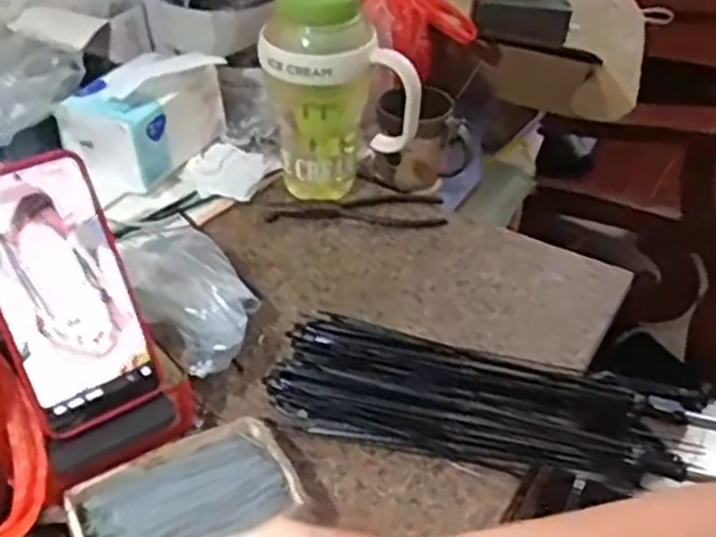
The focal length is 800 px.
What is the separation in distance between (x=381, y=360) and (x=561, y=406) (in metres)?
0.138

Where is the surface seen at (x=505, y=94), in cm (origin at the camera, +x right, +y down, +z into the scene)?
(20.7, -24.4, 111.6)

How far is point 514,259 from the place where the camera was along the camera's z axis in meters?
0.751

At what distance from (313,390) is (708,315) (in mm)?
1300

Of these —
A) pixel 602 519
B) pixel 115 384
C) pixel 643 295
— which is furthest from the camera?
pixel 643 295

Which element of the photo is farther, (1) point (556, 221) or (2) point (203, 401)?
(1) point (556, 221)

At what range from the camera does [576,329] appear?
2.235 ft

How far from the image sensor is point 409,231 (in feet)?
2.568

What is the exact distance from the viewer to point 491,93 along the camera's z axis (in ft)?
3.761

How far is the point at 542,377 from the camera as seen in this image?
0.620 metres

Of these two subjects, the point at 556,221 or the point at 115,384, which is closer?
the point at 115,384

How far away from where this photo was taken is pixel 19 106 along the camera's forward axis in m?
0.727

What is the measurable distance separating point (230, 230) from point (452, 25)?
0.410 m

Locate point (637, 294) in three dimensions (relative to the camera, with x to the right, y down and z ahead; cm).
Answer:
(58.7, 5.4, 167.1)

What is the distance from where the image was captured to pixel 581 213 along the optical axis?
1649 millimetres

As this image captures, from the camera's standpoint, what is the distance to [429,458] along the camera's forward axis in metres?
0.564

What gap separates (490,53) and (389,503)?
71.3 cm

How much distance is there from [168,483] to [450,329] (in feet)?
0.887

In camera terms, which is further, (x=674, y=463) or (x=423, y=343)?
(x=423, y=343)

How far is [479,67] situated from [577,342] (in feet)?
1.783

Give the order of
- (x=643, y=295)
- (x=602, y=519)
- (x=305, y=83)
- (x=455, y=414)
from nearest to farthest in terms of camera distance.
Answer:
1. (x=602, y=519)
2. (x=455, y=414)
3. (x=305, y=83)
4. (x=643, y=295)

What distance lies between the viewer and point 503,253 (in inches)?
29.58

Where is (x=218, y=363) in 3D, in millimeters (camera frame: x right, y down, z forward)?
(-99, 68, 572)
